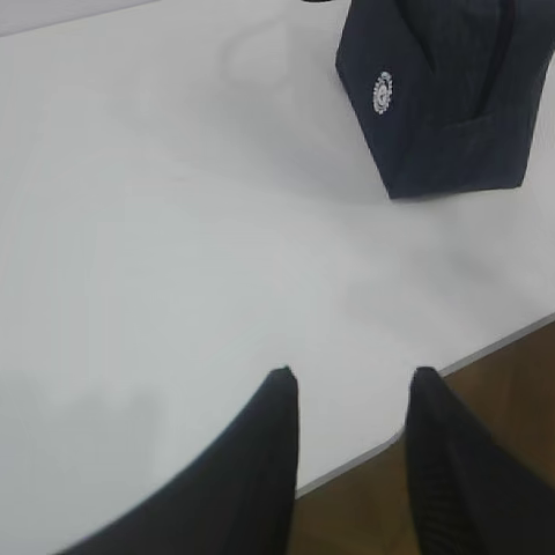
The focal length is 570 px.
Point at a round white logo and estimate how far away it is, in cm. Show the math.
Position in the image: (384, 83)
Opposite edges: (383, 72), (383, 112)
Size in pixels = 112 - 72 = 40 px
Real size ~ 3.2 cm
Depth = focal length * real size / size in pixels = 570 * 3.2 / 40 = 45.6 cm
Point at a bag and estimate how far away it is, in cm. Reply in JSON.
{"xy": [443, 75], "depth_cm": 39.2}
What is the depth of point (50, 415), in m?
0.370
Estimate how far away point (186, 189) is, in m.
0.490
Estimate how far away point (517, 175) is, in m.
0.481
